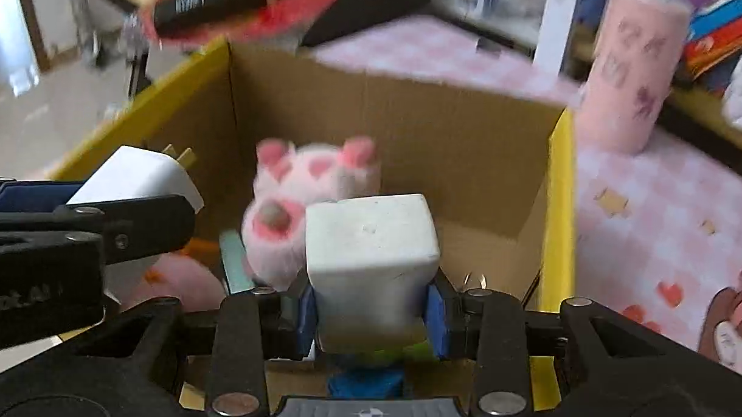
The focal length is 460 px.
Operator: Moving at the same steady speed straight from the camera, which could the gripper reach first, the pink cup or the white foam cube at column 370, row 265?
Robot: the white foam cube
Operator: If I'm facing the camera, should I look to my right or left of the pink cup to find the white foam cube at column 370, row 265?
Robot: right
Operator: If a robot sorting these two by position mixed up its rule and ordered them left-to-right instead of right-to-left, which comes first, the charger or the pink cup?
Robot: the charger
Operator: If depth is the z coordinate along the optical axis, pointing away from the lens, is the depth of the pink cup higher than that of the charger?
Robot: yes
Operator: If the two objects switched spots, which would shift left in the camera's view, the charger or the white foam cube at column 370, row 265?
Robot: the white foam cube
